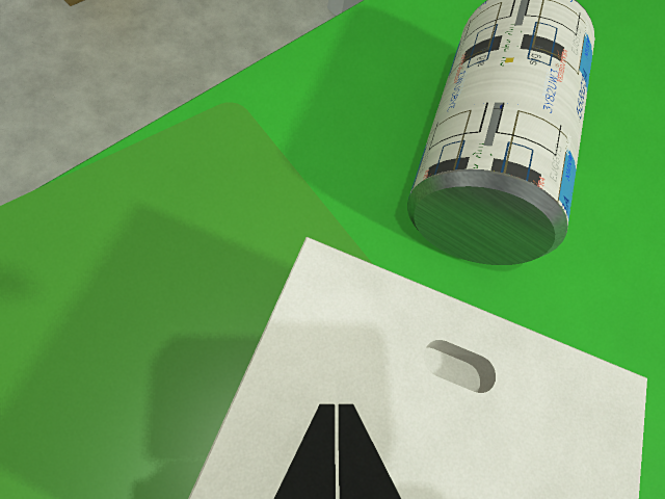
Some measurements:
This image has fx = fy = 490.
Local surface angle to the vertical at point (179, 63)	90°
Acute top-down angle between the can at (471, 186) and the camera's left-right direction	71°
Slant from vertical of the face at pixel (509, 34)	60°
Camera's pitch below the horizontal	64°
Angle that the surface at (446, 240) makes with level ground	90°
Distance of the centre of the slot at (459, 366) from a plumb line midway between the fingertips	5 cm
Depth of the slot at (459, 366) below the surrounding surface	1 cm
